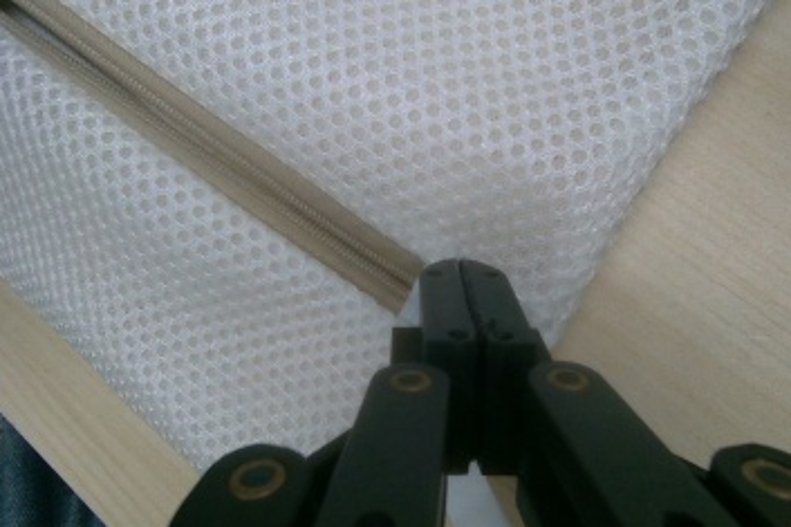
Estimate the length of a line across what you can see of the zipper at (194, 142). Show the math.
Actual size ~ 1.4 cm
Edges: (182, 161), (214, 115)
Size in pixels = sqrt((214 - 182)**2 + (161 - 115)**2) = 56 px
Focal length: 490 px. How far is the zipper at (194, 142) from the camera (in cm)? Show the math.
Depth = focal length * actual size / size in pixels = 490 * 1.4 / 56 = 12.2 cm
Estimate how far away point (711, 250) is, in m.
0.104
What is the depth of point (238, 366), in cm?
10.8
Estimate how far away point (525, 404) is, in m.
0.064
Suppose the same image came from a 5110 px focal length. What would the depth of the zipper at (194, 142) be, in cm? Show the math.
Depth = focal length * actual size / size in pixels = 5110 * 1.4 / 56 = 127.8 cm
